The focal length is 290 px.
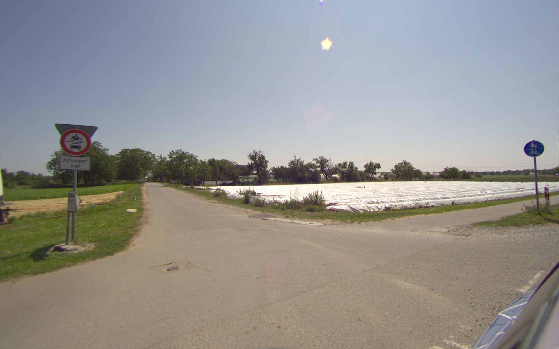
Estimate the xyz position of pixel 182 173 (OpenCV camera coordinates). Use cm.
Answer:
(-2090, 49, 6489)

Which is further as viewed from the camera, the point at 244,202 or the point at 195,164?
the point at 195,164

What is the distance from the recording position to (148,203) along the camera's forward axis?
18.7 m

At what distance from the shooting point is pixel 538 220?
9.32 m

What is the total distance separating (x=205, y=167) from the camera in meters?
68.5

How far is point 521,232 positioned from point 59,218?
1739cm

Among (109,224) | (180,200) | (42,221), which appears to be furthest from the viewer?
(180,200)

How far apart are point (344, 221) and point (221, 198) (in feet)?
47.3

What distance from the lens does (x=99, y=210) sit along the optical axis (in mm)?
14658

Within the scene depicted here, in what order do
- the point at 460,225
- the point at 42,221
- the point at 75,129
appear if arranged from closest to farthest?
the point at 75,129 < the point at 460,225 < the point at 42,221

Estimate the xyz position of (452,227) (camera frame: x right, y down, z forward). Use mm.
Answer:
(5405, 1658, 8868)

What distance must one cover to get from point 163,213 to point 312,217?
676 centimetres

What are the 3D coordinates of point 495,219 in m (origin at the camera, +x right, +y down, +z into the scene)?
(8.11, 1.71, 10.65)

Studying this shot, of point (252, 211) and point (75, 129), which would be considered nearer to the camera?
point (75, 129)

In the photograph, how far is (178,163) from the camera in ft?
220

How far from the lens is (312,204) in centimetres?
1408

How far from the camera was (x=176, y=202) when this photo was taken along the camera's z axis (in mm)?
19249

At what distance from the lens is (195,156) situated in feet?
228

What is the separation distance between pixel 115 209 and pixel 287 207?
29.2 feet

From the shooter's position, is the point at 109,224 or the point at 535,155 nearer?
the point at 109,224

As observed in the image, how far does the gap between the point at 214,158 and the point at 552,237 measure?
69.0m

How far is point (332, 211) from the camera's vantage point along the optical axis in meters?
14.2

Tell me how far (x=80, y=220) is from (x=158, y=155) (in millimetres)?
58685
